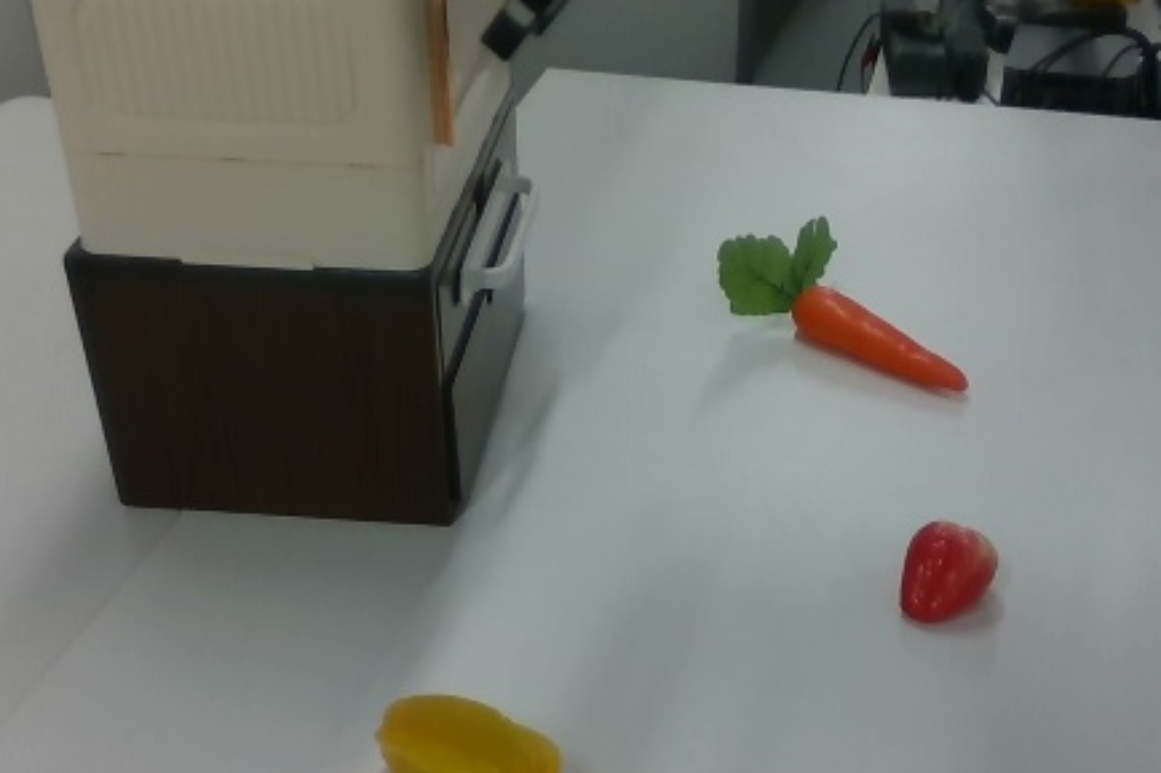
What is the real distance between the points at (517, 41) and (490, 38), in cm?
1.7
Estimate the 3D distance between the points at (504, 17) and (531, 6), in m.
0.02
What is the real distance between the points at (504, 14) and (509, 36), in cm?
1.3
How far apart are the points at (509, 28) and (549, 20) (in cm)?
9.0
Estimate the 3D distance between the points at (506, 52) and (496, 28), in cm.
1.7
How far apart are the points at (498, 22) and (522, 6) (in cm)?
1.8
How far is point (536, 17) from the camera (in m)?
0.96
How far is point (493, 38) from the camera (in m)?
0.97
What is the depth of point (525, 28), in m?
0.97
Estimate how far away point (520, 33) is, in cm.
97.0
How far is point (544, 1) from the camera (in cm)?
93.2
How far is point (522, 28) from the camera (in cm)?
96.3
